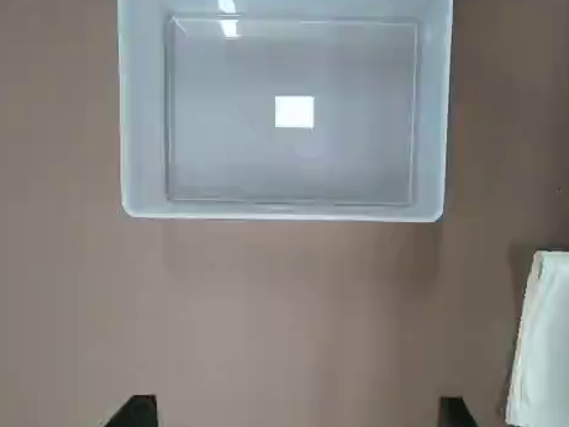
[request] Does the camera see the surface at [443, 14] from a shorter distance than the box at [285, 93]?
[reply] Yep.
